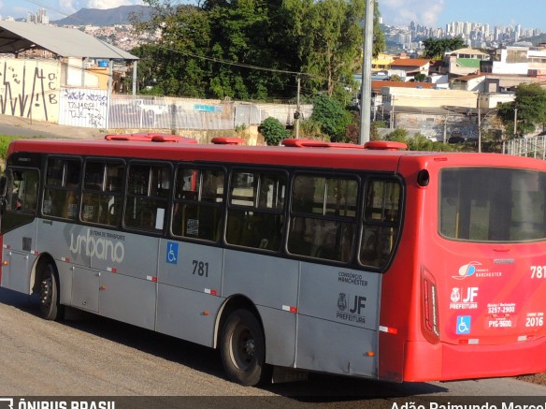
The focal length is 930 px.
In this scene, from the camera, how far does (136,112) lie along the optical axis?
4960cm

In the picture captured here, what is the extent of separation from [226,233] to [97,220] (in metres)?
3.13

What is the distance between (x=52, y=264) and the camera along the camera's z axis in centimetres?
1465

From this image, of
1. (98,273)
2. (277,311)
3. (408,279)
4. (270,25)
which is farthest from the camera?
(270,25)

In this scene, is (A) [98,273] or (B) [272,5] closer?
(A) [98,273]

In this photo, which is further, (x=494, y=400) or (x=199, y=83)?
(x=199, y=83)

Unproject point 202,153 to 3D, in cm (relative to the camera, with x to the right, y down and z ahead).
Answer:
(-89, -65, 1161)

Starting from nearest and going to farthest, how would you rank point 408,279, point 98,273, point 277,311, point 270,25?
point 408,279 < point 277,311 < point 98,273 < point 270,25

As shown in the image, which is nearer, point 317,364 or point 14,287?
point 317,364

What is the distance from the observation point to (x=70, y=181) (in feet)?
46.7

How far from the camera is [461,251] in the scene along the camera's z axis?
888 centimetres

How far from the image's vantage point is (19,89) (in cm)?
4918

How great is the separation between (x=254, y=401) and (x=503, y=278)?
293 centimetres

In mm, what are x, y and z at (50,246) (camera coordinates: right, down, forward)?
(-3505, 664, 14614)

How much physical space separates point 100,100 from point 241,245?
130 ft

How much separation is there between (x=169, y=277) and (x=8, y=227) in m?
4.90

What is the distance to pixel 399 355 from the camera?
870 cm

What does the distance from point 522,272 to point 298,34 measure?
63414 millimetres

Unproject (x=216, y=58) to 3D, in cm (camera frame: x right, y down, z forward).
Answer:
(-469, -1210, 7673)

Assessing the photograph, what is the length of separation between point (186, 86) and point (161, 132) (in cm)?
2993

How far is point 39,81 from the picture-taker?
49.1 metres

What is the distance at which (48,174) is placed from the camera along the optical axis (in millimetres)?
14869

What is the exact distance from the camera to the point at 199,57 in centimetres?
7748
